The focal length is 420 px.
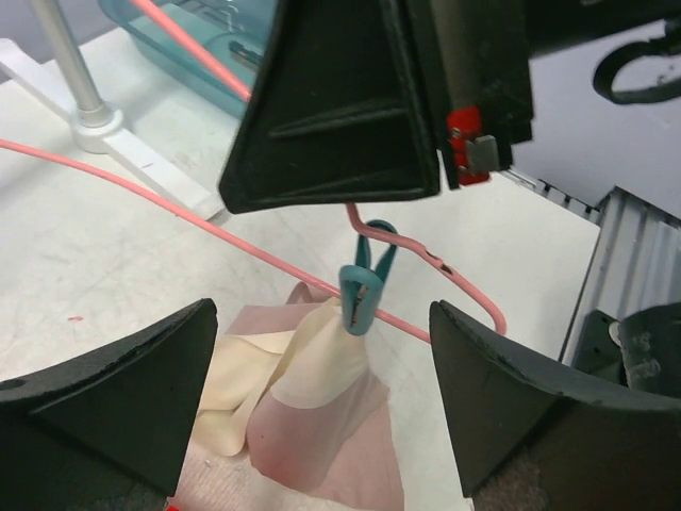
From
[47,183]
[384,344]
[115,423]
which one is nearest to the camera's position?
[115,423]

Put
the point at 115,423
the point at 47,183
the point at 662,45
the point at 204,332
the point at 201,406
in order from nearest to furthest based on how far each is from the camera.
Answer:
the point at 115,423
the point at 662,45
the point at 204,332
the point at 201,406
the point at 47,183

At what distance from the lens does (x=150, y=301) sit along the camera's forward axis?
0.38 meters

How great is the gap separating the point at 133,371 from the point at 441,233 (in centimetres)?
42.0

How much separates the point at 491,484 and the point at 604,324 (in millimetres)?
411

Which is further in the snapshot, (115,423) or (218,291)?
(218,291)

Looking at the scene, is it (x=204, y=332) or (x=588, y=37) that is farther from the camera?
(x=204, y=332)

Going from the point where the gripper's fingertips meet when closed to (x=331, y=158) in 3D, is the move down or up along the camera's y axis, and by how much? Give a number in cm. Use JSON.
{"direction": "up", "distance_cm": 4.8}

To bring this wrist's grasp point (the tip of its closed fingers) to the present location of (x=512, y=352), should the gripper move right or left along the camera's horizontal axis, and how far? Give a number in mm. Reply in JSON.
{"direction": "right", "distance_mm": 45}

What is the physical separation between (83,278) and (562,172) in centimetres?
58.9

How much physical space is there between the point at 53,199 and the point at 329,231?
284 millimetres

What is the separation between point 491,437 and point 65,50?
0.47 m

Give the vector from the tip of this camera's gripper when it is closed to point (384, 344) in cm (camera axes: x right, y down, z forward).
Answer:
(4.8, 6.2, 24.3)

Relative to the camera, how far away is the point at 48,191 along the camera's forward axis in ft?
1.40

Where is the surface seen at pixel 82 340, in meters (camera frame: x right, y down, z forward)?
(-0.218, 0.068, 0.353)

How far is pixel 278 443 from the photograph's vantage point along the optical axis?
313 mm

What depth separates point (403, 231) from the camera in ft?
1.53

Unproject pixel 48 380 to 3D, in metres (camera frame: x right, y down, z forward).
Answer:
(-0.054, 0.022, 0.077)

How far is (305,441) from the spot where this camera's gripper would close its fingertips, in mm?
201

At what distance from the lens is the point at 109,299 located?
375 mm

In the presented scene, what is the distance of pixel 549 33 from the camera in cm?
9.4

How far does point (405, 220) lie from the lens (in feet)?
1.56

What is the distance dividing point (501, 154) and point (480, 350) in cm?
4.5

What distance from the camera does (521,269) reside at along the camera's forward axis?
18.26 inches

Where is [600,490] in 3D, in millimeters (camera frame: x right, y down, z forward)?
(37, 32, 58)

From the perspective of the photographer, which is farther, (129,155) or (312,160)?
(129,155)

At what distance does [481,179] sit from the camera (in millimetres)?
105
